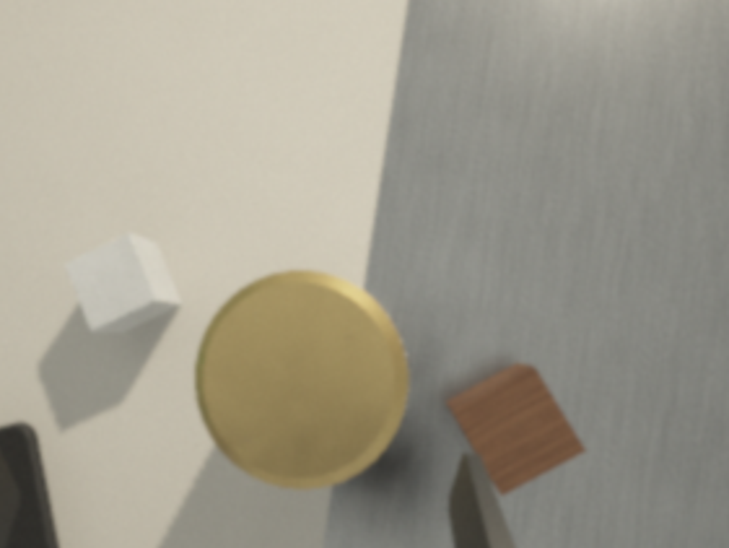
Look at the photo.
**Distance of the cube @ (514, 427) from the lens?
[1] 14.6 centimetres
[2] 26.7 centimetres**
2

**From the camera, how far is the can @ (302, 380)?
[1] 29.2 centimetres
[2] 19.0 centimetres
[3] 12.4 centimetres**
2

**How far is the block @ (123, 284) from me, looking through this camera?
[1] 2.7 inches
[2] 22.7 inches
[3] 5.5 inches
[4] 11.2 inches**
4

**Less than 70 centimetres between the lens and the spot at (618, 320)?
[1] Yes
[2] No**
1

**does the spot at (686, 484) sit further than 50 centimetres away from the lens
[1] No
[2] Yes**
1

